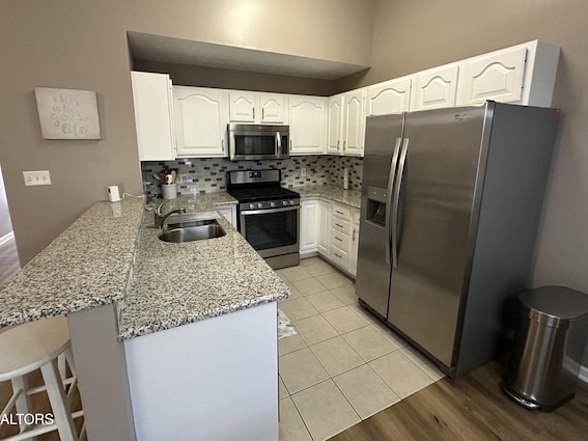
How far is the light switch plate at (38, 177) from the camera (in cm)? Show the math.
Opposite edges: (23, 178), (50, 177)
Actual size ≈ 20.9 cm
Size in the image = sqrt((50 - 23)^2 + (178 - 177)^2) = 27 px
Focal length ≈ 270 px
Depth = focal length * actual size / size in the image = 270 * 20.9 / 27 = 209.0 cm
